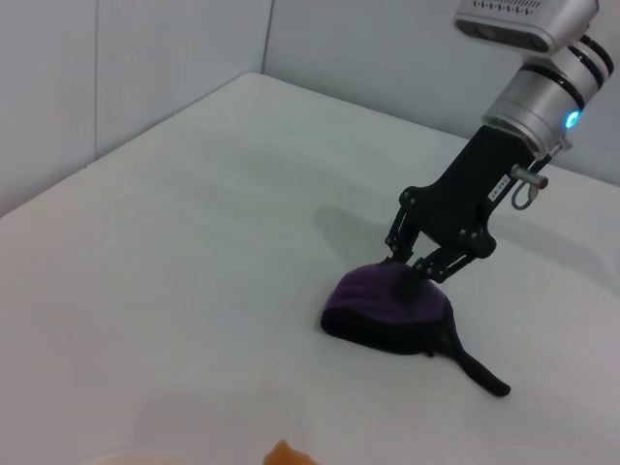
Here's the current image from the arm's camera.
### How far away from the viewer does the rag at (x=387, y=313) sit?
About 43.3 centimeters

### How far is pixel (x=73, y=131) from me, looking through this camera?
About 51.3 centimeters

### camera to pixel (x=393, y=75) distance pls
About 80.4 centimeters

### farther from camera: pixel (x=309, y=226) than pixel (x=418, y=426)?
Yes

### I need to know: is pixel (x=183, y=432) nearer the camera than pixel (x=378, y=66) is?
Yes

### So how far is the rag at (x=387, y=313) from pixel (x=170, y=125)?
About 34.8 centimeters

